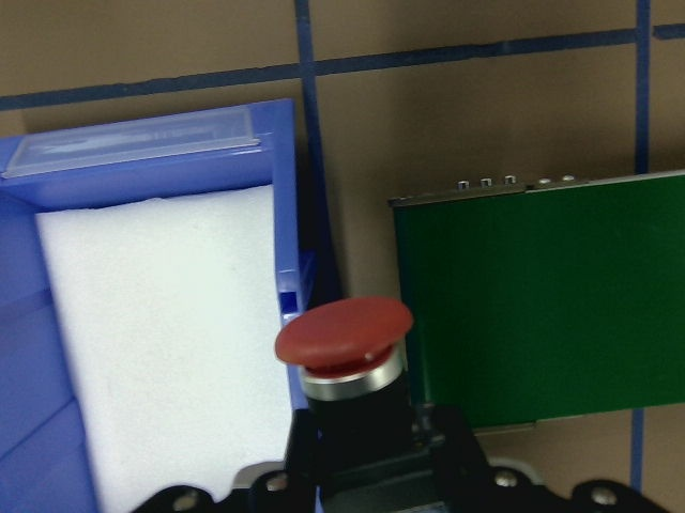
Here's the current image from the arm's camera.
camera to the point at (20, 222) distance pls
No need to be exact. 33 centimetres.
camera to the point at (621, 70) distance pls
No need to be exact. 36 centimetres.
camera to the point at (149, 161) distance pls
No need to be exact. 30 centimetres.
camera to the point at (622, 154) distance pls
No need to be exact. 37 centimetres.
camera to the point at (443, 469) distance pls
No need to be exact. 12 centimetres.
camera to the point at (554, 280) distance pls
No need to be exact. 31 centimetres.
